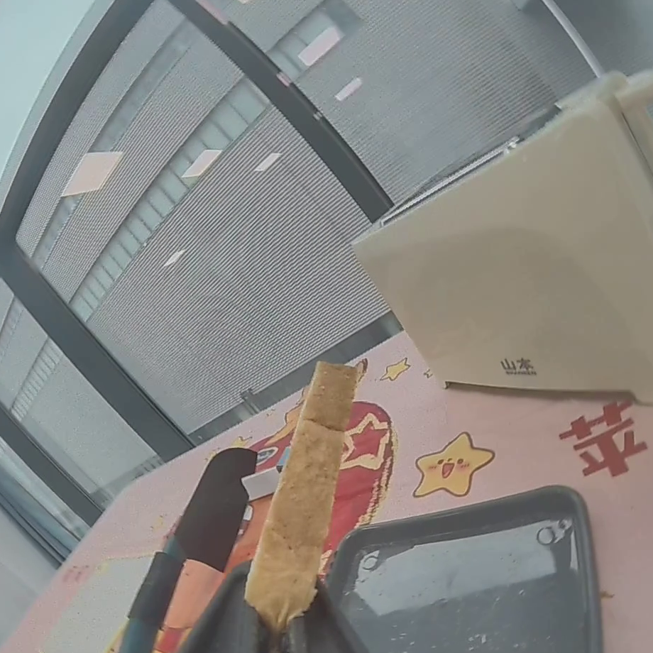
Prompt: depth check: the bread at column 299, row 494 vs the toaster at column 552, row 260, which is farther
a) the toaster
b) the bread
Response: a

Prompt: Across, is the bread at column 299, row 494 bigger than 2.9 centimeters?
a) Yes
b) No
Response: b

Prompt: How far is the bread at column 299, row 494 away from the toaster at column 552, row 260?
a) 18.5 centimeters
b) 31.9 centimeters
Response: a

